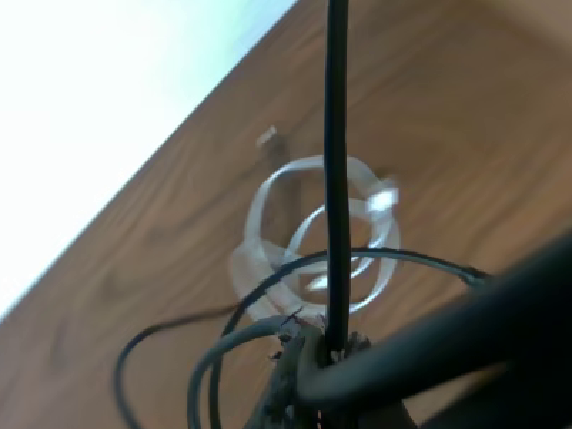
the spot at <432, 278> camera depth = 374 millimetres
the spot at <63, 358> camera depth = 494 millimetres
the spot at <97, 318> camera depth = 490 millimetres
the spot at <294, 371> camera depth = 78 millimetres
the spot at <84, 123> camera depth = 437 millimetres
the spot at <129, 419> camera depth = 448 millimetres
